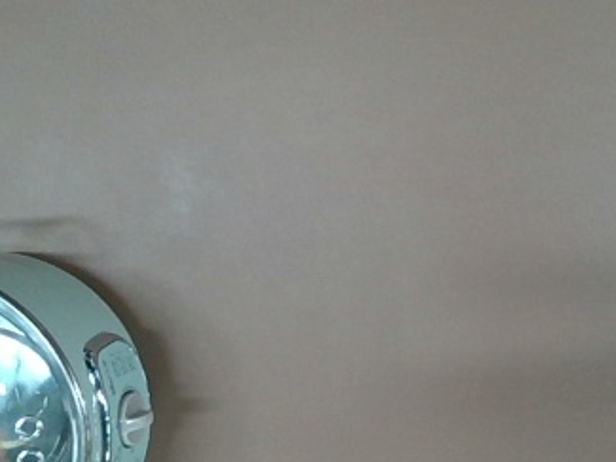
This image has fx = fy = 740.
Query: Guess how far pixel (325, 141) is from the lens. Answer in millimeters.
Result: 609 mm from the camera.
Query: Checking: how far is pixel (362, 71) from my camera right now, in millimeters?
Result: It's roughly 607 mm from the lens.
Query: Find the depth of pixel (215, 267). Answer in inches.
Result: About 24.3 in.
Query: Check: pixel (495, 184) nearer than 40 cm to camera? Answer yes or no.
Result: no
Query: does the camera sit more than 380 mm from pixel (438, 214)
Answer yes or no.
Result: yes
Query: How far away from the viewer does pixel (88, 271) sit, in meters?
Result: Close to 0.629 m.
